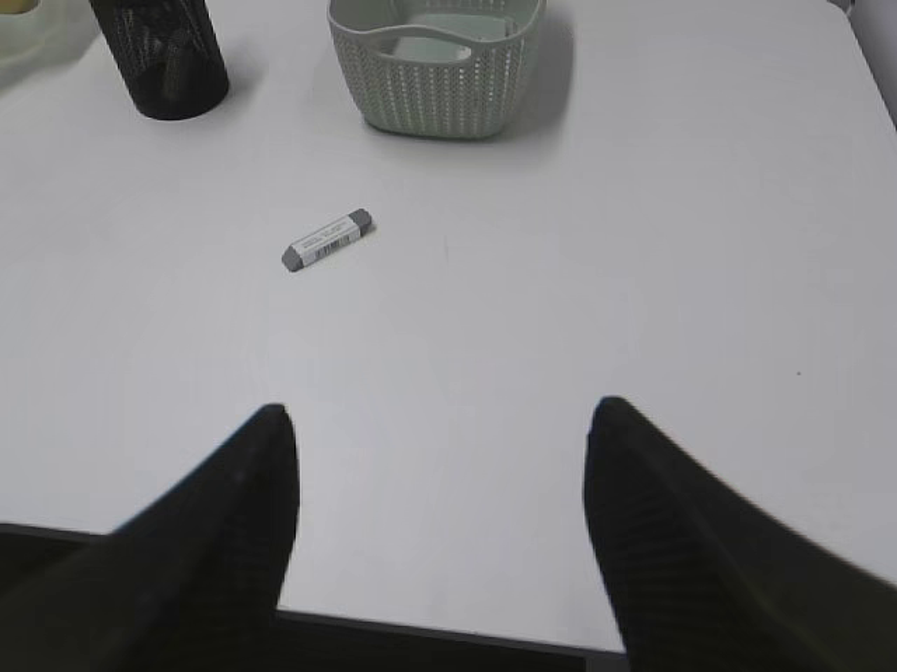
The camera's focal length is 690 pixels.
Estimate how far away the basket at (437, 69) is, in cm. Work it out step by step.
True size ≈ 13.4 cm
Edges: (342, 69), (531, 69)
Size in pixels = 531 - 342 = 189 px
Depth = focal length × true size / size in pixels = 690 × 13.4 / 189 = 48.9 cm
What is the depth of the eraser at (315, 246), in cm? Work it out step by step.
True size ≈ 6.4 cm
Edges: (283, 263), (370, 218)
Size in pixels = √((370 - 283)² + (263 - 218)²) = 98 px
Depth = focal length × true size / size in pixels = 690 × 6.4 / 98 = 45.1 cm
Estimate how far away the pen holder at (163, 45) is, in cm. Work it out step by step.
True size ≈ 7.3 cm
Edges: (118, 66), (213, 36)
Size in pixels = √((213 - 118)² + (66 - 36)²) = 100 px
Depth = focal length × true size / size in pixels = 690 × 7.3 / 100 = 50.4 cm
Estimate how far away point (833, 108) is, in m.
0.528
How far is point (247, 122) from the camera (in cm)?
54.0
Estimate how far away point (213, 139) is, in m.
0.527
